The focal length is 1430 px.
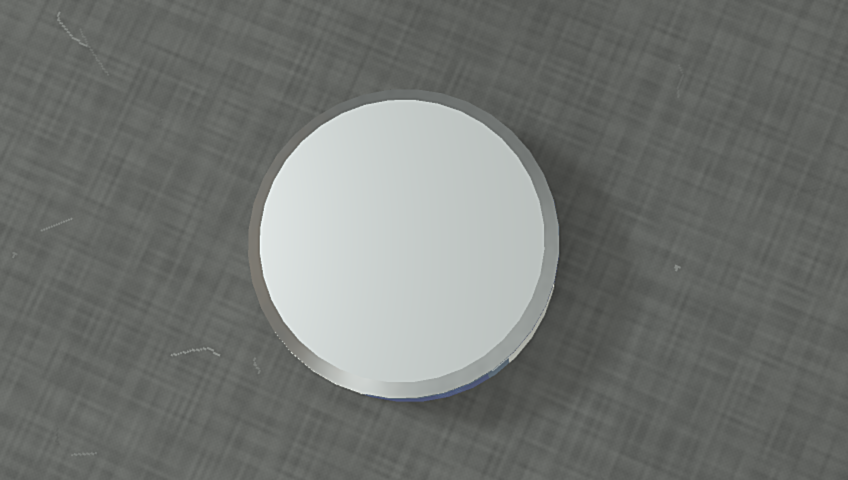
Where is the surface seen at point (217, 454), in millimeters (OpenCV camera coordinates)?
(-60, 62, 414)

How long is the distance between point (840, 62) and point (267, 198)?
0.565 ft

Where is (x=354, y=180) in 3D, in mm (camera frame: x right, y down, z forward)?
(-19, -16, 387)

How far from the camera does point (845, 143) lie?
41.5 cm

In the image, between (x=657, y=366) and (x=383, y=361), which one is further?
(x=657, y=366)

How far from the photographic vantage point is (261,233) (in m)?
0.39

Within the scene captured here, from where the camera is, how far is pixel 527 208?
0.38 meters

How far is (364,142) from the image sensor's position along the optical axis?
38.9cm

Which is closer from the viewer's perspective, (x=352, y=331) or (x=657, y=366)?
(x=352, y=331)

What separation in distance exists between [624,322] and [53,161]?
0.581 feet

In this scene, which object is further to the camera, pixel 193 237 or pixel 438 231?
pixel 193 237

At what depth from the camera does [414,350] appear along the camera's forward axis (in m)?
0.38

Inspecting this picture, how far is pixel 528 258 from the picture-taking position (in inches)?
14.99

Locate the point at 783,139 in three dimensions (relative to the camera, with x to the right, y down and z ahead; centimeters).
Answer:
(10.5, -2.9, 41.6)

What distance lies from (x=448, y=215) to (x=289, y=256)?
1.75 inches

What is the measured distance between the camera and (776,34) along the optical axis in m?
0.42

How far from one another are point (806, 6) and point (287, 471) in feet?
0.67

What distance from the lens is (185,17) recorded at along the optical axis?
434mm

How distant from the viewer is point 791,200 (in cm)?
41.3

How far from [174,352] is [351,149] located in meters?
0.09

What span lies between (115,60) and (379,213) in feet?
0.35
